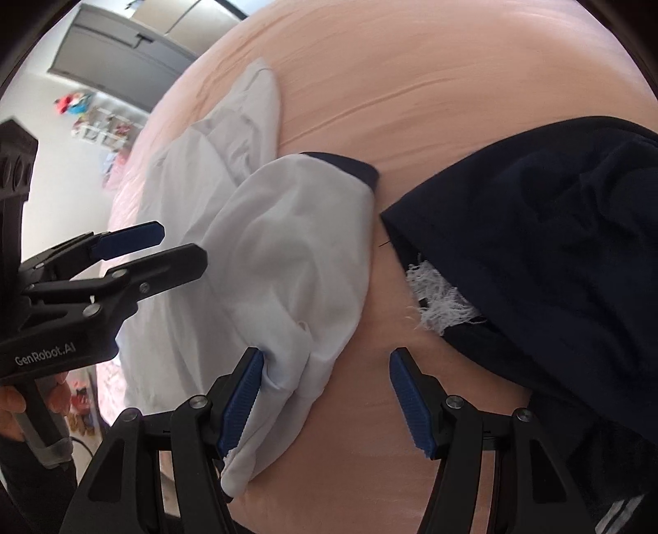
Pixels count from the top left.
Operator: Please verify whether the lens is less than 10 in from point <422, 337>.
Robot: Yes.
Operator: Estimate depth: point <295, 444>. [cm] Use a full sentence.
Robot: From the lens, point <295, 444> is about 16.6 cm away.
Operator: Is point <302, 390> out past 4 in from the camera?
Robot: Yes.
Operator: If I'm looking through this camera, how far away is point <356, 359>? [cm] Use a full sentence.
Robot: Point <356, 359> sits 15.6 cm from the camera.
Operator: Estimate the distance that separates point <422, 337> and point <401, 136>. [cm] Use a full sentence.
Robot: The distance from point <422, 337> to point <401, 136> is 15.1 cm.
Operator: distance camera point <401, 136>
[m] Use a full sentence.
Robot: From the lens, point <401, 136> is about 0.168 m away.
